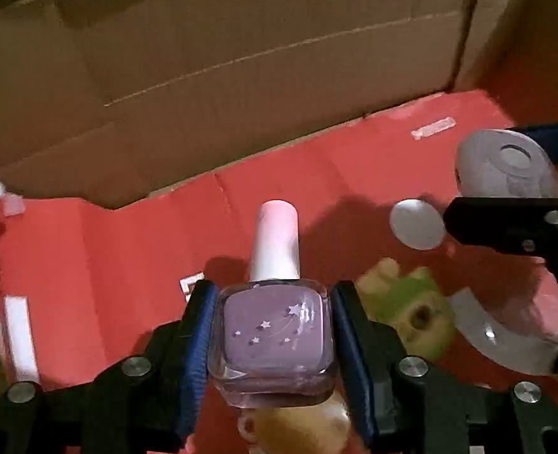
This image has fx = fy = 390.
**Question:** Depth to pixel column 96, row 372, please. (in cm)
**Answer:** 14cm

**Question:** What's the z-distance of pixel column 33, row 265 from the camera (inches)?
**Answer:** 6in

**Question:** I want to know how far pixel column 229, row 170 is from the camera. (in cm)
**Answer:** 21cm

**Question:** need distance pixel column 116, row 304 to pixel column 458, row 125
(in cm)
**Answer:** 23cm

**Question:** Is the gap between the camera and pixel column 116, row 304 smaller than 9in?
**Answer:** yes

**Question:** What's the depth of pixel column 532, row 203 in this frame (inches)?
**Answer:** 4in

